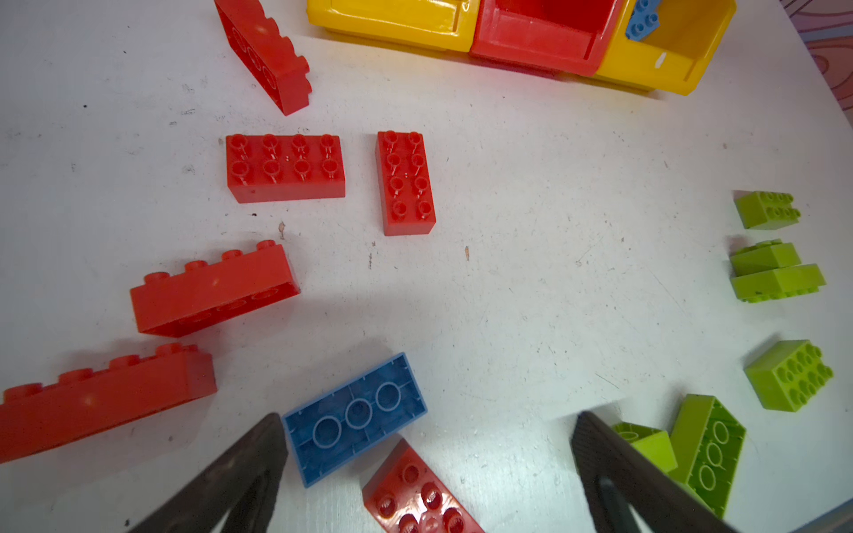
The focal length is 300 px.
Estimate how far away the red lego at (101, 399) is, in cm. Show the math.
Physical size ≈ 2.2 cm
Edges: (94, 372), (110, 428)
Apparent size = √((110 - 94)² + (428 - 372)²) = 58 px
Distance = focal length × physical size / apparent size = 300 × 2.2 / 58 = 11.4 cm
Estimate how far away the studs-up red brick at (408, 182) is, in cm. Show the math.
Physical size ≈ 3.2 cm
Edges: (380, 185), (429, 180)
Apparent size = √((429 - 380)² + (185 - 180)²) = 49 px
Distance = focal length × physical size / apparent size = 300 × 3.2 / 49 = 19.6 cm
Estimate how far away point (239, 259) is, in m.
0.15
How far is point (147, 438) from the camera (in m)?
0.14
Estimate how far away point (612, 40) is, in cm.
25.3
